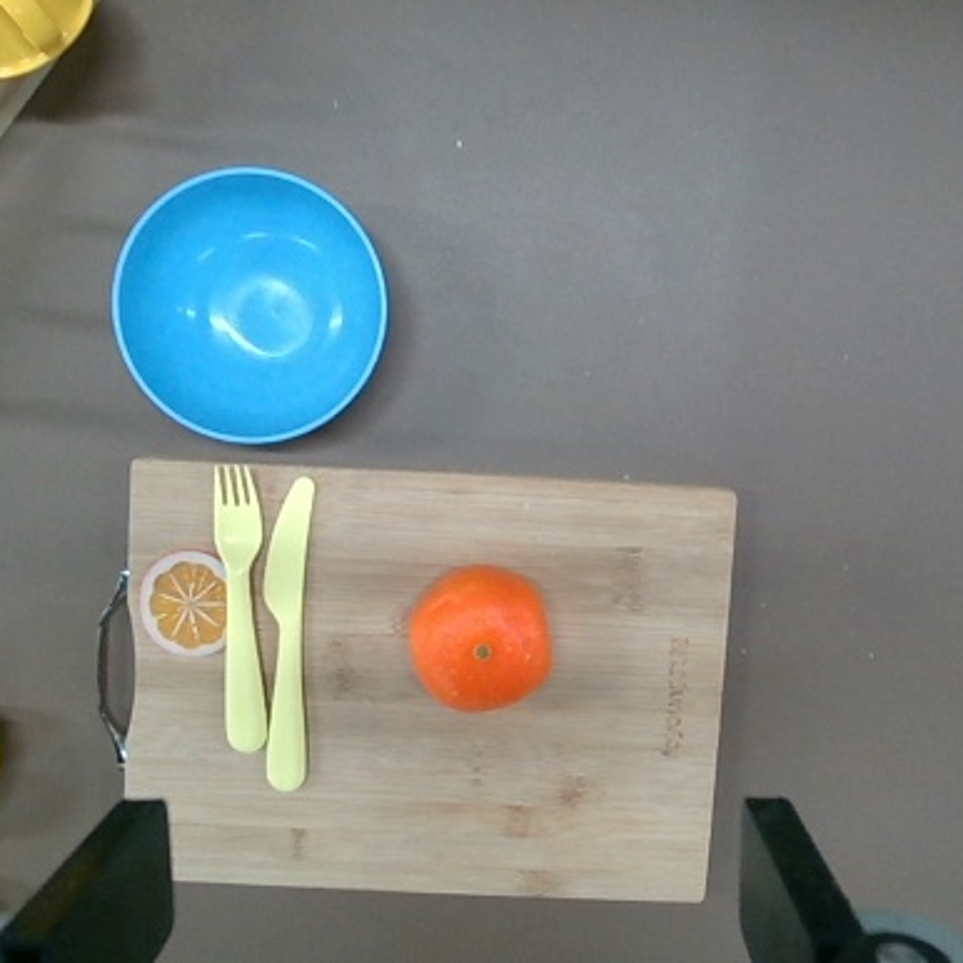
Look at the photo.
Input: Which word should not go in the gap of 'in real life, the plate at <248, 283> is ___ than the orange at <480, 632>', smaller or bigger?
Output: smaller
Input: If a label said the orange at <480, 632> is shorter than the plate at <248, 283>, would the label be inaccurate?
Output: no
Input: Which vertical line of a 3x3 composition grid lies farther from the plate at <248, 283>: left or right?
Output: right
